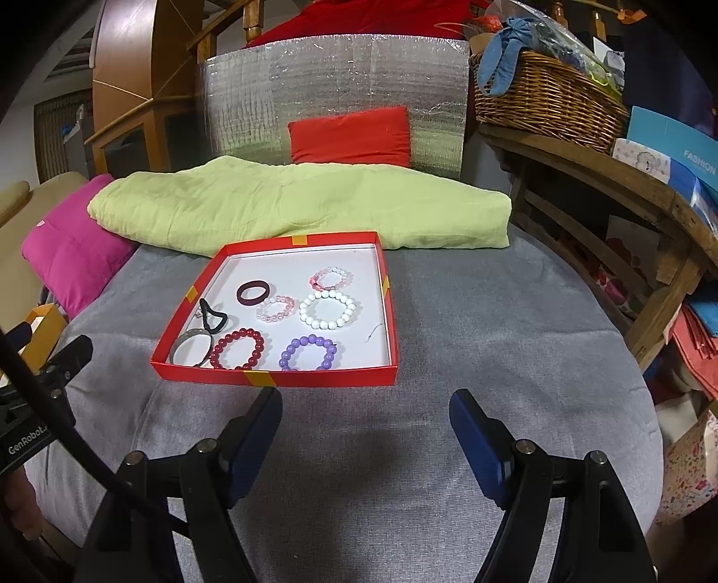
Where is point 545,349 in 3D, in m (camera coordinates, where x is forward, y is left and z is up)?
(0.288, -0.225, -0.041)

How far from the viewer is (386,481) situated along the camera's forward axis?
7.32 inches

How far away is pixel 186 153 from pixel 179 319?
922 millimetres

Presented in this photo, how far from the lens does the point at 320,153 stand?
0.800 metres

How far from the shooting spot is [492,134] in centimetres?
66.6

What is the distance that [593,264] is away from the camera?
63.2 centimetres

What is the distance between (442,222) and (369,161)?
19.68 inches

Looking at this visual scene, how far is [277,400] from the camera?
0.108 meters

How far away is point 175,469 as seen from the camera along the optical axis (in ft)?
0.199

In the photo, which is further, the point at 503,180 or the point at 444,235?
the point at 503,180

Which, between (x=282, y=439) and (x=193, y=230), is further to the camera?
(x=193, y=230)

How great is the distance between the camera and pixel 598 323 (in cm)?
32.3

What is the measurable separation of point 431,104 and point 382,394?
3.129ft

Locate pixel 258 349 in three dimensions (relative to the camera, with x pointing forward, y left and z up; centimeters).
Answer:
(27.7, 11.2, -3.5)

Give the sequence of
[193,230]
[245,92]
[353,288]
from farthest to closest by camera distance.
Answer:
[245,92] → [193,230] → [353,288]

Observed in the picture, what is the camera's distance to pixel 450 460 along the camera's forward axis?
0.196 m

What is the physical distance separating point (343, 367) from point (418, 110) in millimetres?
923
